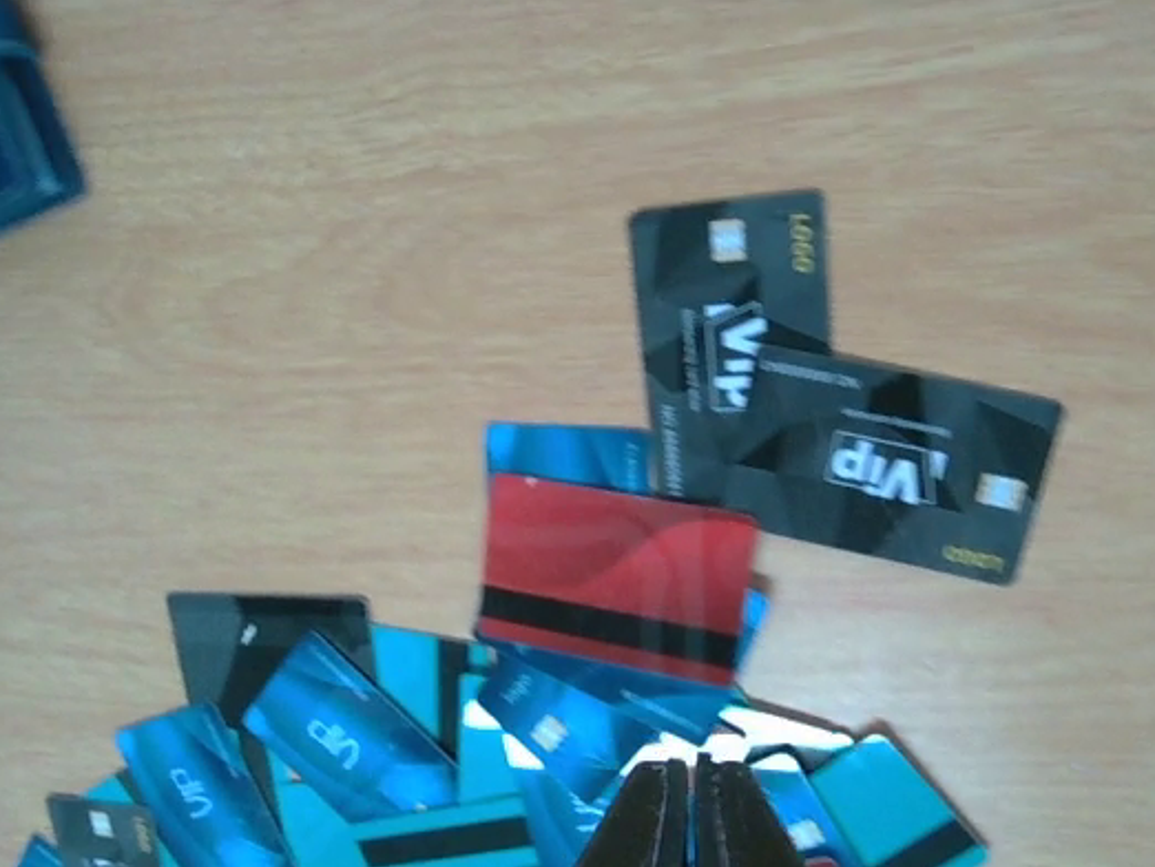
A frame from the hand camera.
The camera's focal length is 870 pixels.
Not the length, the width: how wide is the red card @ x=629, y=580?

5 centimetres

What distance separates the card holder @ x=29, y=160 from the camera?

28 centimetres

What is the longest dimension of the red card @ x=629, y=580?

8 centimetres

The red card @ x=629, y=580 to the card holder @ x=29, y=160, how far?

24 centimetres

